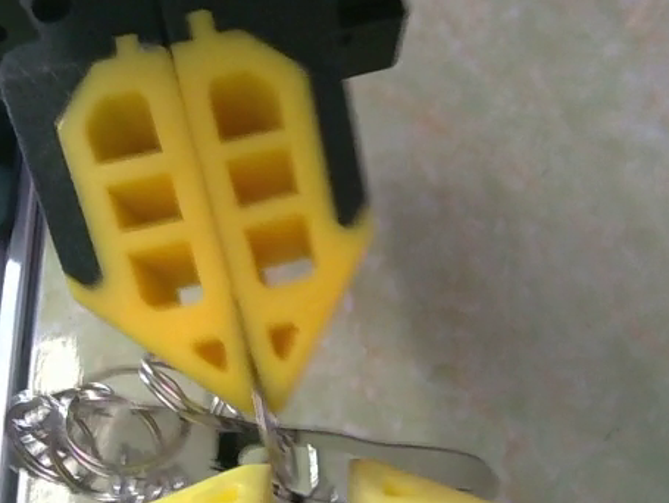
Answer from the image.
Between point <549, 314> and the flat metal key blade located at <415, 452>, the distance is 13.0 cm.
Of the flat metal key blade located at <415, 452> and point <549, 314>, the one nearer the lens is the flat metal key blade located at <415, 452>.
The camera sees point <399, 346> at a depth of 35.6 cm.
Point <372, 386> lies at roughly 34.1 cm from the camera.
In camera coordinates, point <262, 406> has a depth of 9.8 cm.
